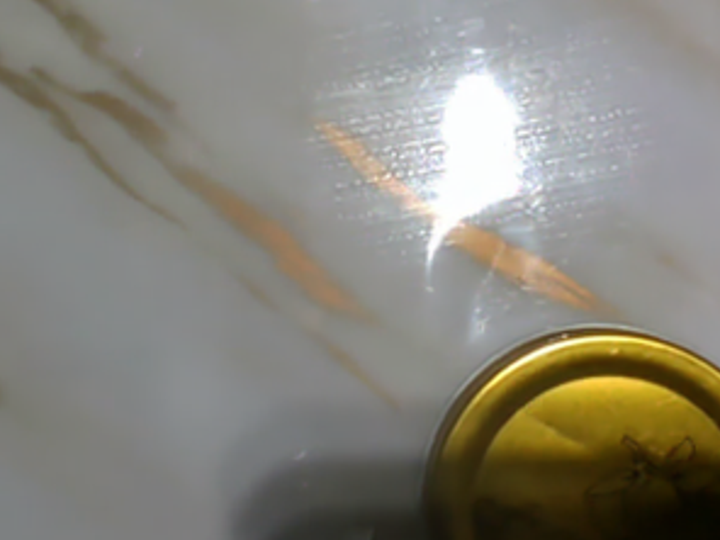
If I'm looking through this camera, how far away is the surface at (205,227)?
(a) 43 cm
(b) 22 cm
b
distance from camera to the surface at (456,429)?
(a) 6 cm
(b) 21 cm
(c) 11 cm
b
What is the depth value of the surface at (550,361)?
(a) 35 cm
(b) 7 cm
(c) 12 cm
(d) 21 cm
d
